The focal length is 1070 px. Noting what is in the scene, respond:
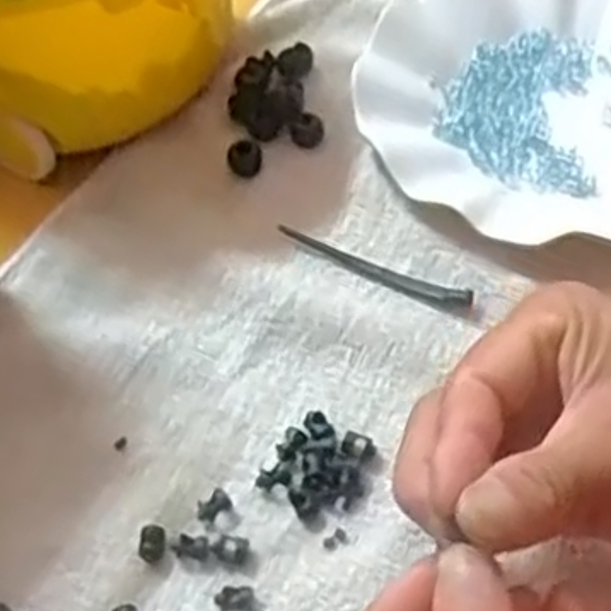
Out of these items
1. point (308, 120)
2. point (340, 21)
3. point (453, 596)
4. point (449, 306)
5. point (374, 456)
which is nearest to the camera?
point (453, 596)

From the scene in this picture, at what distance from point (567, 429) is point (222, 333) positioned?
184 millimetres

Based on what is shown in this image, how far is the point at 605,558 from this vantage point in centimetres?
35.8

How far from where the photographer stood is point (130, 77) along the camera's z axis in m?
0.471

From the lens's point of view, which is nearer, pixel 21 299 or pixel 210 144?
pixel 21 299

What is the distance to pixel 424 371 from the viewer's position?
41.5 cm

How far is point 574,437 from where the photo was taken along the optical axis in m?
0.283

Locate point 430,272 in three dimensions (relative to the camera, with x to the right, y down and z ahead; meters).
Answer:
(0.052, -0.014, 0.444)

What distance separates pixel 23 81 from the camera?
0.457m

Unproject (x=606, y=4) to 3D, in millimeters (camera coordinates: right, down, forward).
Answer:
(148, -148, 518)

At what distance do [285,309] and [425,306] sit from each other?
5.7 cm

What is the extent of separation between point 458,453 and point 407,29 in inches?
11.25

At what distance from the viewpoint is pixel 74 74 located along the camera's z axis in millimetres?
458

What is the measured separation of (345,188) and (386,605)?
244 millimetres

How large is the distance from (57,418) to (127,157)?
13.9cm

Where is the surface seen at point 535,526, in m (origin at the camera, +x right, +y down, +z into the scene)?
(0.060, 0.058, 0.274)

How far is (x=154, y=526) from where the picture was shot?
384 millimetres

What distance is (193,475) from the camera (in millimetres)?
400

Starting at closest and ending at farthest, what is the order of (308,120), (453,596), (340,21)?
(453,596), (308,120), (340,21)

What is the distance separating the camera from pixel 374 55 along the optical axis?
502mm

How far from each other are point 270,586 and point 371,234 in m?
0.163

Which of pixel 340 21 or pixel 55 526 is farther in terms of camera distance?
pixel 340 21

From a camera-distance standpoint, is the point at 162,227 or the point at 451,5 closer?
the point at 162,227
